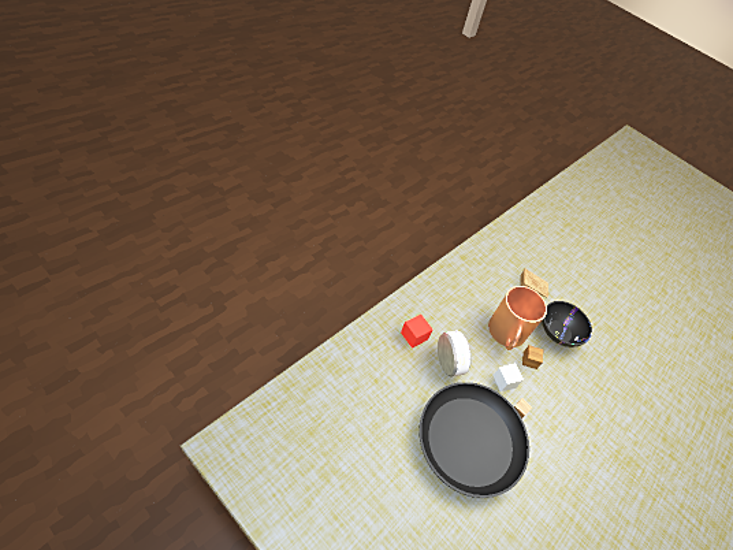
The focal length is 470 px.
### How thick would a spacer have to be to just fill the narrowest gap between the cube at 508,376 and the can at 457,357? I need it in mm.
68

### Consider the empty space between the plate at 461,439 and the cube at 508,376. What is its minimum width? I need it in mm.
22

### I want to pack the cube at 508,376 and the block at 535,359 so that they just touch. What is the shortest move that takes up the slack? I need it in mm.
38

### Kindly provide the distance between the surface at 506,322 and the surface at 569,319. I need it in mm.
201

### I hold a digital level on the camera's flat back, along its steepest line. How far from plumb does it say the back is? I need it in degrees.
51

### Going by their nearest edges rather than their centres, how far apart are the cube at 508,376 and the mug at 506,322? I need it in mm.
28

